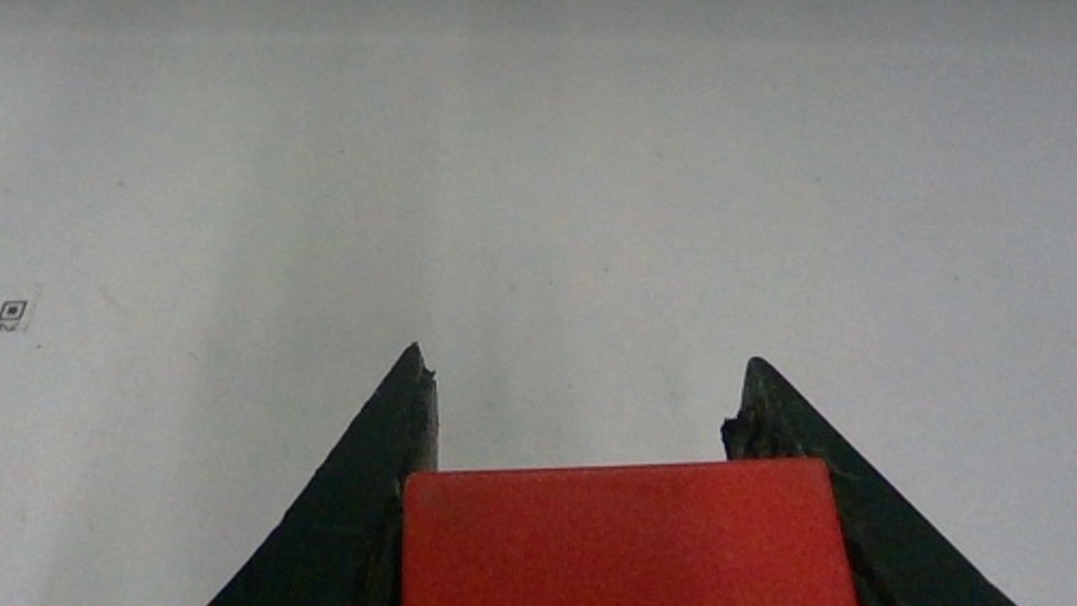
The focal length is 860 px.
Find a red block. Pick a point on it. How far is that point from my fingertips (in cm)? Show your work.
Where the fingertips would meet: at (581, 381), depth ~ 10.1 cm
Red block: at (658, 574), depth ~ 6.2 cm
Ahead = object depth - fingertip depth = 6.2 - 10.1 = -3.9 cm
Right of the fingertips ~ 0.2 cm
Down from the fingertips ~ 0.5 cm
Total distance = sqrt(ahead**2 + right**2 + down**2) = sqrt((-3.9)**2 + 0.2**2 + 0.5**2) = 3.9 cm
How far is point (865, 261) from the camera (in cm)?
32.1
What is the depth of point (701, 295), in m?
0.31
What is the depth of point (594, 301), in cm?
30.4
